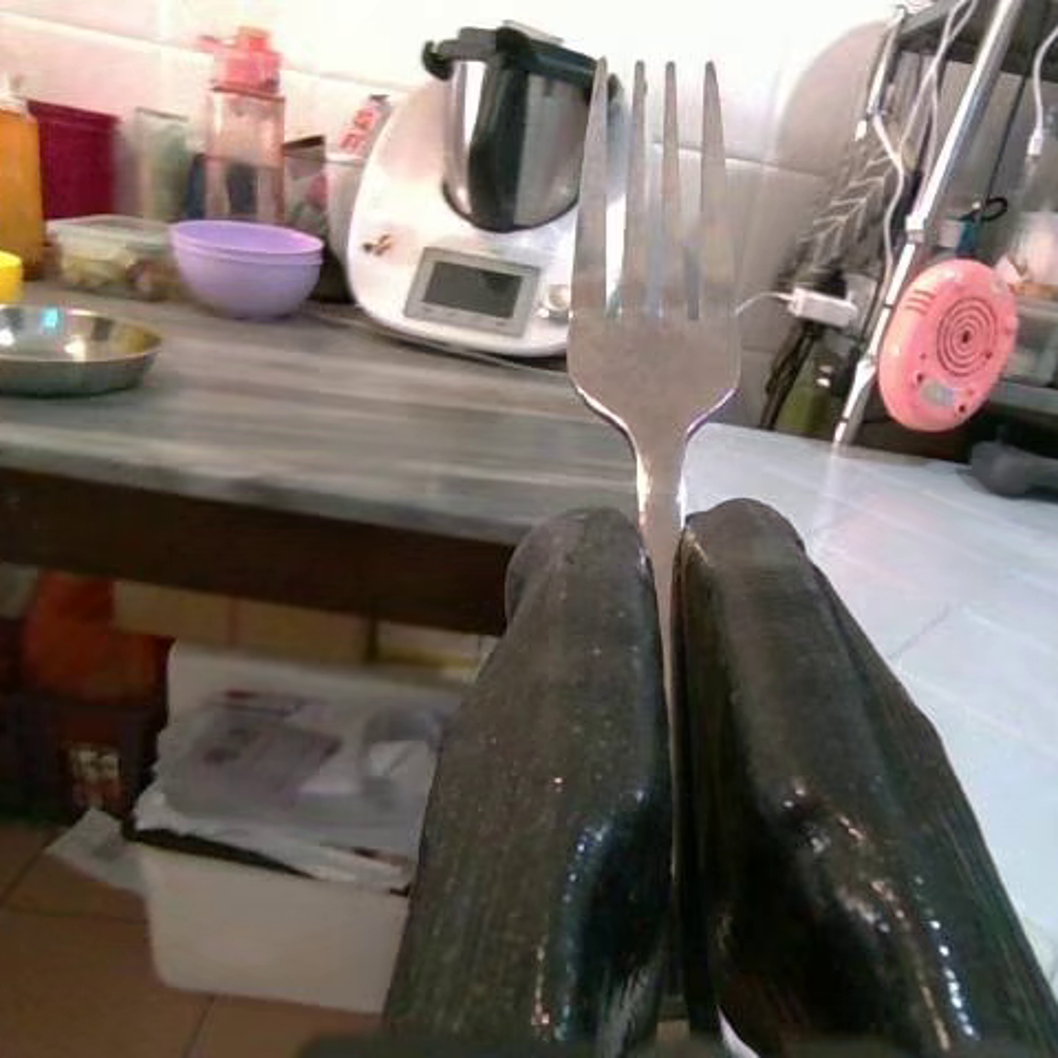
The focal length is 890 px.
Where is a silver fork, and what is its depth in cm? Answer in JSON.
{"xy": [653, 364], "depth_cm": 12.0}
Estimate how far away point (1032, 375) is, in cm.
85.5
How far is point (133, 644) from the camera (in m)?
1.089
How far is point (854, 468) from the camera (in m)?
0.768
